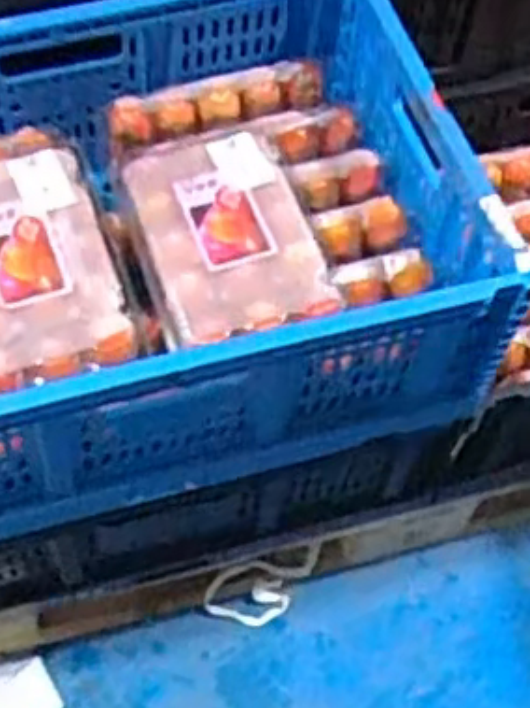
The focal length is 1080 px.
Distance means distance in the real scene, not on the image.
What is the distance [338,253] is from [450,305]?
0.147 m

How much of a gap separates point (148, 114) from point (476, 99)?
406 mm

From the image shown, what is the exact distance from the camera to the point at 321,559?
4.218ft

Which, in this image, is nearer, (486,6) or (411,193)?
(411,193)

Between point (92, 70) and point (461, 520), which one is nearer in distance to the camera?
point (92, 70)

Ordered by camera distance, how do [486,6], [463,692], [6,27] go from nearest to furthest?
[6,27] < [486,6] < [463,692]

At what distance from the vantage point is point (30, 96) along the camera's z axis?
96.3 centimetres

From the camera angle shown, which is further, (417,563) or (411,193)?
(417,563)

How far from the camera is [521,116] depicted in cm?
121.7

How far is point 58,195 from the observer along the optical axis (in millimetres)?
852

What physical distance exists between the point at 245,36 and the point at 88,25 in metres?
0.147

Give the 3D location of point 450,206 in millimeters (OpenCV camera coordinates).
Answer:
(156, -125, 929)

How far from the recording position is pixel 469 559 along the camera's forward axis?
1.309m

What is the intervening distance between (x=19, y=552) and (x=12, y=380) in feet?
0.808

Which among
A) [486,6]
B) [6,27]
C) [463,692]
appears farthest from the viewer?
[463,692]

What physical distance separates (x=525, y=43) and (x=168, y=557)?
65.1 cm

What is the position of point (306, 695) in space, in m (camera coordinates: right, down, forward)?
(0.046, 0.383, 1.213)

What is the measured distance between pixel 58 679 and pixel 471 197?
27.17 inches

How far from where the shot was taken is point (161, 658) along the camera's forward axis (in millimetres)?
1218

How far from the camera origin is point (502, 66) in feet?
3.831

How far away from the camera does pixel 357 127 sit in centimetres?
97.7

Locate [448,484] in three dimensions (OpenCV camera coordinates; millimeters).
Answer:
(189, 135, 1135)

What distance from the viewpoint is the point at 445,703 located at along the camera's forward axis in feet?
3.977
